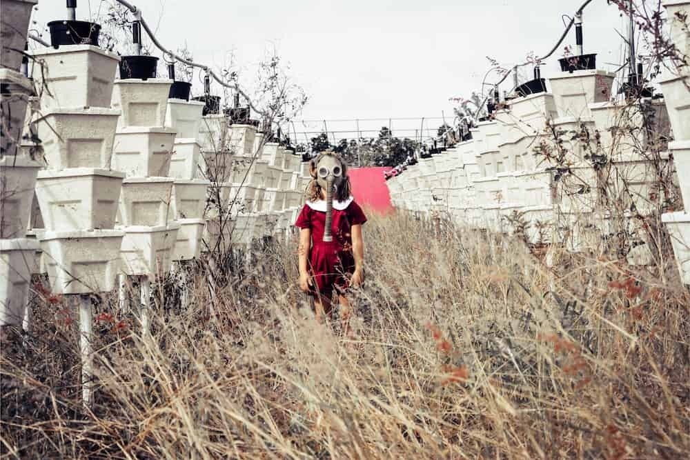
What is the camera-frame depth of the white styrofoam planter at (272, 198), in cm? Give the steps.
Edges: (273, 188), (273, 211)
Physical size across the view ≈ 29.3 cm
Size in the image = 211 - 188 = 23 px
Focal length ≈ 810 px
Distance from the camera = focal length · physical size / size in the image = 810 · 29.3 / 23 = 1031.9 cm
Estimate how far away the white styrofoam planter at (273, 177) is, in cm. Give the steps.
Edges: (273, 165), (273, 187)
Physical size across the view ≈ 28.1 cm
Size in the image = 187 - 165 = 22 px
Distance from the camera = focal length · physical size / size in the image = 810 · 28.1 / 22 = 1034.6 cm
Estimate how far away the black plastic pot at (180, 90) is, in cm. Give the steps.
Edges: (169, 89), (190, 92)
Physical size across the view ≈ 14.4 cm
Size in the image = √((190 - 169)² + (92 - 89)²) = 21 px
Distance from the camera = focal length · physical size / size in the image = 810 · 14.4 / 21 = 555.4 cm
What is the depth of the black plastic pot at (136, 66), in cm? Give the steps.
Edges: (119, 67), (157, 68)
Physical size across the view ≈ 21.0 cm
Size in the image = √((157 - 119)² + (68 - 67)²) = 38 px
Distance from the camera = focal length · physical size / size in the image = 810 · 21.0 / 38 = 447.6 cm
